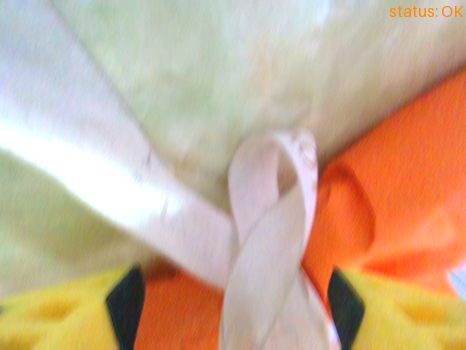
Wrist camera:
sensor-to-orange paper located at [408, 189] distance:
11.2 centimeters
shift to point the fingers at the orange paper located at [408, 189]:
6.7 centimeters to the right and 1.3 centimeters up
